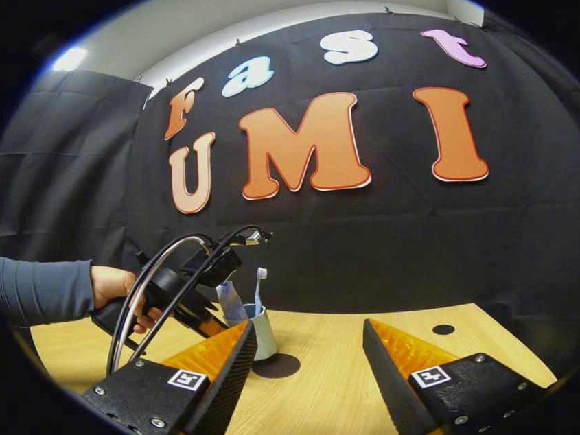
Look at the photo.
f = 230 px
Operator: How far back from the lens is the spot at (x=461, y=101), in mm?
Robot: 339 millimetres
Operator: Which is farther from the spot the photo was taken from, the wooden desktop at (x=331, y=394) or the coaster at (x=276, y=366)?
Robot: the coaster
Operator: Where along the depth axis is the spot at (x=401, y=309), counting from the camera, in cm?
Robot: 46.7 centimetres
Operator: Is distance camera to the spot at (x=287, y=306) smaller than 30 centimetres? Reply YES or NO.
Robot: NO
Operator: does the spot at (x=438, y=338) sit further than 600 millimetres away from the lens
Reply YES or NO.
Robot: NO
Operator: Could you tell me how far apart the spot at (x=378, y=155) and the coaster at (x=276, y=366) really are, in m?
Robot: 0.541 metres
